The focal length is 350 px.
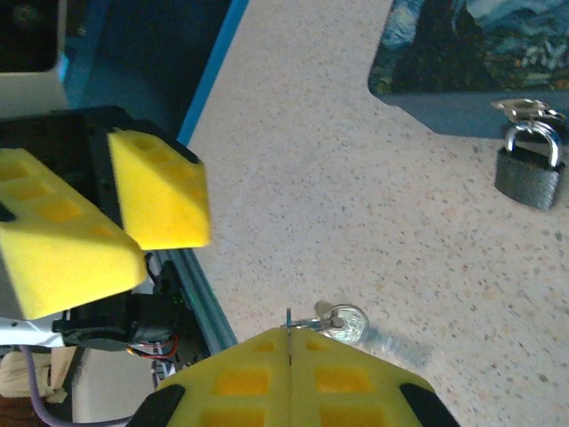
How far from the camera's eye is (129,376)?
62.3cm

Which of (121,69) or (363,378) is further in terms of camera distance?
(121,69)

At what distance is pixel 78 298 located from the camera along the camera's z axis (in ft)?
0.348

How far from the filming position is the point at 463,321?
212 millimetres

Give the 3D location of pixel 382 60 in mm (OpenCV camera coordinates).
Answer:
(58, -93, 205)

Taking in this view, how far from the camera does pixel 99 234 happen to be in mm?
103

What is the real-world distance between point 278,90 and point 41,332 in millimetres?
382

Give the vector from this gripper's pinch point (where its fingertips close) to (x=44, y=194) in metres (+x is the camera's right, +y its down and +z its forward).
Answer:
(-0.078, -0.042, 0.017)

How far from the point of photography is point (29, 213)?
0.101 meters

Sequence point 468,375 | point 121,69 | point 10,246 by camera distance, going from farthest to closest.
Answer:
1. point 121,69
2. point 468,375
3. point 10,246

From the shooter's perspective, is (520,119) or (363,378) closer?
(363,378)

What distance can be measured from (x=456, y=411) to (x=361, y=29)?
32.5 cm

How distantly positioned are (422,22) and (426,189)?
109mm

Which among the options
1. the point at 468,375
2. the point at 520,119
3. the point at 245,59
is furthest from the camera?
the point at 245,59

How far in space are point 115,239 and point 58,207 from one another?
22mm

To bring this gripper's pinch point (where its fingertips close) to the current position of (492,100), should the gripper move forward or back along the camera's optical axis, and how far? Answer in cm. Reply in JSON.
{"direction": "forward", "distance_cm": 6.5}

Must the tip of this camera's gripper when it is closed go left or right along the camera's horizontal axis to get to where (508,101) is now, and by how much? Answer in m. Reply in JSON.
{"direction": "right", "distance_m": 0.098}

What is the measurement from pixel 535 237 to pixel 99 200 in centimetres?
23.2

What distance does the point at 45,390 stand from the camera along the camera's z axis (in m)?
2.702

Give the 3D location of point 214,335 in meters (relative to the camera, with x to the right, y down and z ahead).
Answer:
(-0.086, 0.144, 0.422)

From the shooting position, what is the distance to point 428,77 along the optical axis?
179mm

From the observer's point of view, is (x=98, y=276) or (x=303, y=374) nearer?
(x=303, y=374)

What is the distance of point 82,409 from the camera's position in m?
0.797

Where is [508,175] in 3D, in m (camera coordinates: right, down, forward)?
(0.123, -0.023, 0.190)

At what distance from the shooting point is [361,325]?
267 mm

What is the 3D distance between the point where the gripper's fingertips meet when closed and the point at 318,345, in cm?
1.6
